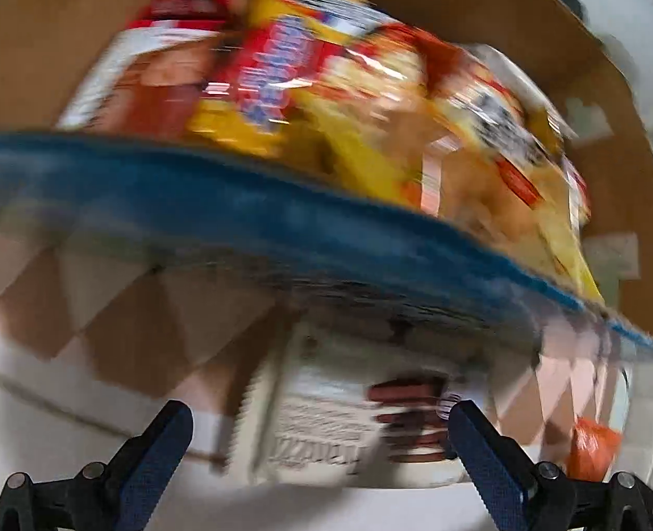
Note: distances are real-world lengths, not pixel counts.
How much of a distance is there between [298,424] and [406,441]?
0.049m

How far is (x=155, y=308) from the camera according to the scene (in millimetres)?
116

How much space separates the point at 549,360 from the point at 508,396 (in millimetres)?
55

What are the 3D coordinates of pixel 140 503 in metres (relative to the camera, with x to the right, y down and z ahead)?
(-0.047, 0.057, 0.052)

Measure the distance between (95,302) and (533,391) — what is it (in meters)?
0.268

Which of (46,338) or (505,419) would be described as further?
(505,419)

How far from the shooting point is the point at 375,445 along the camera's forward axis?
0.379 ft

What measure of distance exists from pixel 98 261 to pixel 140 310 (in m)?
0.031

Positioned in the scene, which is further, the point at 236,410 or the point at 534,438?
the point at 534,438

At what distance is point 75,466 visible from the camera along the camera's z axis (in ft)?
0.276

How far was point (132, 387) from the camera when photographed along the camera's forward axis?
10.6cm

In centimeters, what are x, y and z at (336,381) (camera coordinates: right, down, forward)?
(0.4, 4.5, 11.8)

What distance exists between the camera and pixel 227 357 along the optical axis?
12.1 cm

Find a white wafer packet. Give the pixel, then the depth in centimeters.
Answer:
(348, 419), 11.5 centimeters

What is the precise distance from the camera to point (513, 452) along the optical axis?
0.213 ft

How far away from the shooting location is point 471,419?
0.276ft

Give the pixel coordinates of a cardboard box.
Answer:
(628, 127)

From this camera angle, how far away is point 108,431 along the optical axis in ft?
0.316
